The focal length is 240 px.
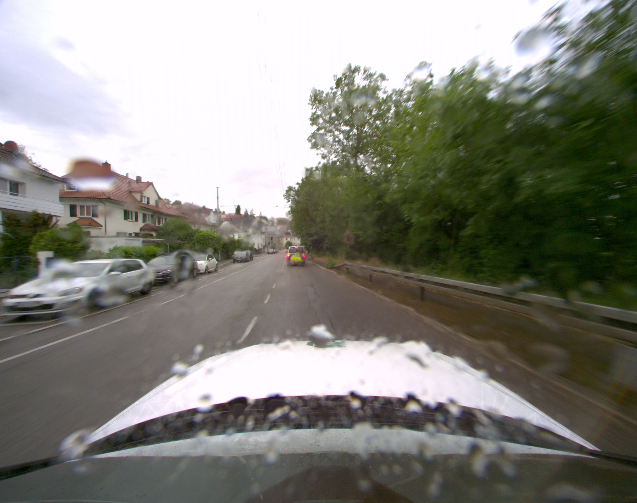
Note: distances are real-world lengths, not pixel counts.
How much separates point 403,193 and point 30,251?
18.1 meters

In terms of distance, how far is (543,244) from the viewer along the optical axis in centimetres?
553

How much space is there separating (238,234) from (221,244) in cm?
4973

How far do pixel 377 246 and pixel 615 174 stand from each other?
528 inches

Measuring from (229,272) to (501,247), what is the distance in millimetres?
15911

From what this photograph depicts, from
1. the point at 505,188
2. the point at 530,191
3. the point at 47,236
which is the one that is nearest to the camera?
the point at 530,191

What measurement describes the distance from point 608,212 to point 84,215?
37897 millimetres

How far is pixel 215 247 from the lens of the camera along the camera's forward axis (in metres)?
29.7

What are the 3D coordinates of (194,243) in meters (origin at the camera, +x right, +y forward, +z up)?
(-17.63, 32.56, 0.85)

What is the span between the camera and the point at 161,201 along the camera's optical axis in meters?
41.0

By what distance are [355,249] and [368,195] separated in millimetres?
8927

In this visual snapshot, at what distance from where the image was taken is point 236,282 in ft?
39.6

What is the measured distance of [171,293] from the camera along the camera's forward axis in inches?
360

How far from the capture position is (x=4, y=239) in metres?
11.6

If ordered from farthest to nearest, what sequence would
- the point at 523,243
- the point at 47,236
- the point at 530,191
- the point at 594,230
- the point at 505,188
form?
1. the point at 47,236
2. the point at 594,230
3. the point at 523,243
4. the point at 505,188
5. the point at 530,191

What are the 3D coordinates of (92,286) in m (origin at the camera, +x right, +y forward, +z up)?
(-6.52, 6.75, -1.01)

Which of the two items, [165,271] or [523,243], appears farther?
[165,271]

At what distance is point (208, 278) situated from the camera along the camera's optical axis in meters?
14.2

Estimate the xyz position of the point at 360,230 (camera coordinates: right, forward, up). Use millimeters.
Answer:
(2708, 17310, 1410)

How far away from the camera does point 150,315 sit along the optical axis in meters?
5.99

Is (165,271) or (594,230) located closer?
(594,230)

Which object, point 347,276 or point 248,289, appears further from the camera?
point 347,276

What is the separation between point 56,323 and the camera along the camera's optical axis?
5.82m
